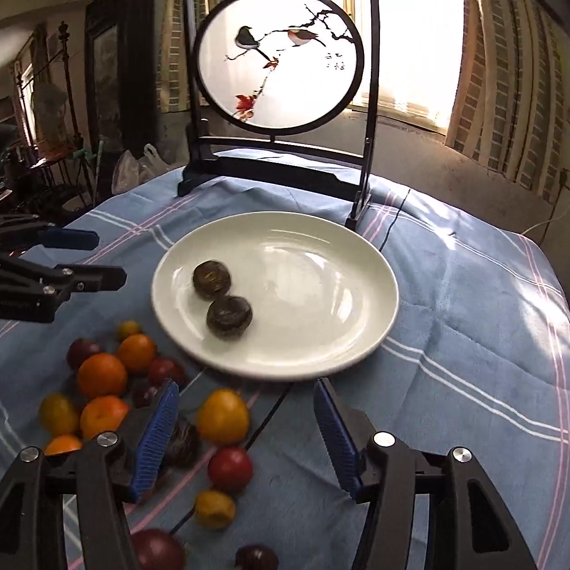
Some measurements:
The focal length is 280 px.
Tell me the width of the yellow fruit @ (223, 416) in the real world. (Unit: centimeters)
roughly 3.8 centimeters
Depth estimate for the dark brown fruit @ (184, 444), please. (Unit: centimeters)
Depth: 17.6 centimeters.
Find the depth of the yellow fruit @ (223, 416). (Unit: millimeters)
Its depth is about 182 millimeters.
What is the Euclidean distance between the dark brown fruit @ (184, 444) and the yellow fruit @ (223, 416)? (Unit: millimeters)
About 34 millimeters, straight-line.
